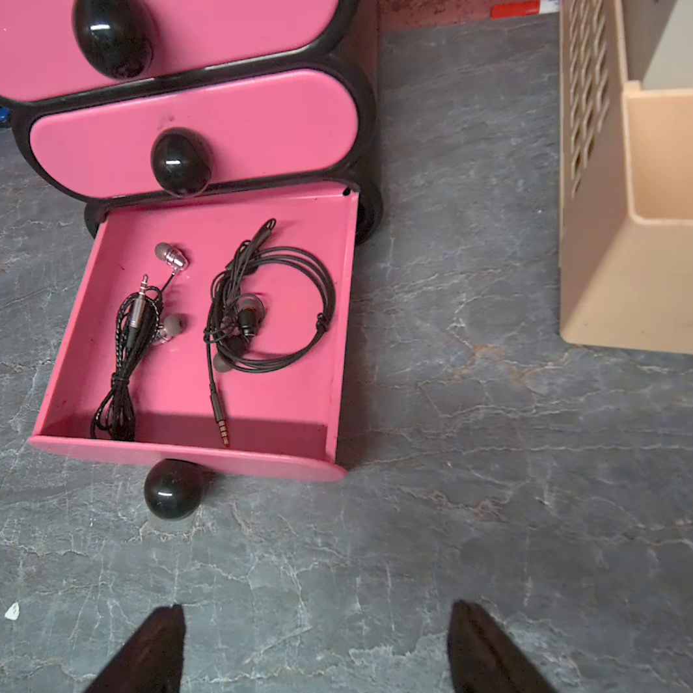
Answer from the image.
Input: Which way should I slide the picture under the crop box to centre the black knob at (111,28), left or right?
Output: right
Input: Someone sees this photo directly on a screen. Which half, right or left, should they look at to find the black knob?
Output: left
